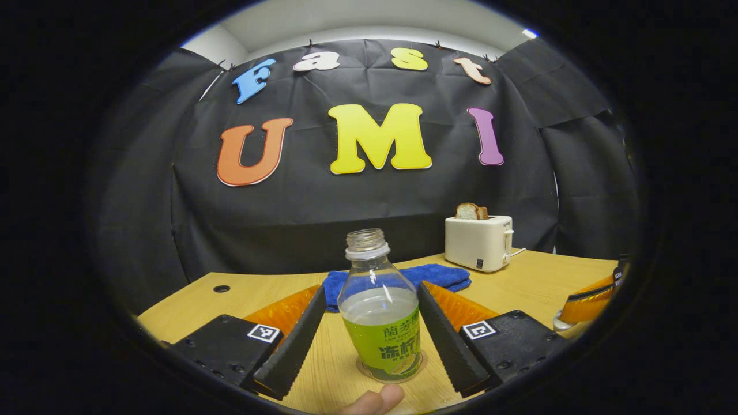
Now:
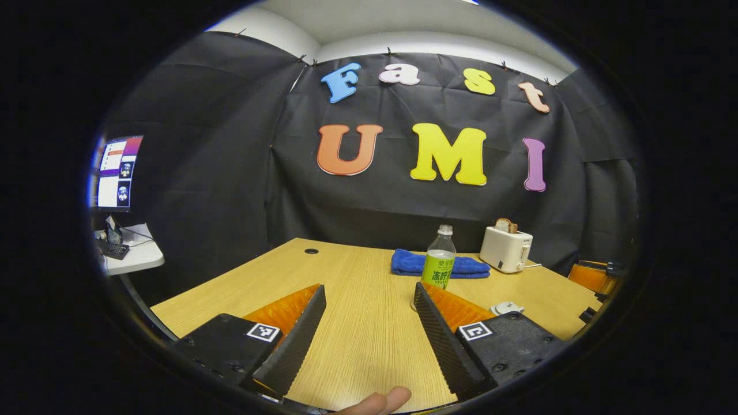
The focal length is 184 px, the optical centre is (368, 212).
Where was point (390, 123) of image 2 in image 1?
[301, 112]
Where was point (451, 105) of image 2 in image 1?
[376, 83]
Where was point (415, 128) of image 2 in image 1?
[332, 112]
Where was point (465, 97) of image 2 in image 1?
[393, 74]
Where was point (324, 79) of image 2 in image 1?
[236, 81]
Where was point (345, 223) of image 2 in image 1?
[260, 247]
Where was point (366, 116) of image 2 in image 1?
[274, 111]
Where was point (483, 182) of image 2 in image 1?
[428, 164]
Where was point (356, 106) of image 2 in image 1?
[265, 102]
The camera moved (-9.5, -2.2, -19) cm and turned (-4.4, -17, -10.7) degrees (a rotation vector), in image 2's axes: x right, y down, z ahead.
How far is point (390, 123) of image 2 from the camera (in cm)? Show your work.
Same point in image 1: (301, 112)
Lens distortion: too large to triangulate
Depth: about 74.0 cm
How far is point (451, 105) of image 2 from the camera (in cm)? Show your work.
Same point in image 1: (376, 83)
Lens distortion: too large to triangulate
Depth: about 65.6 cm
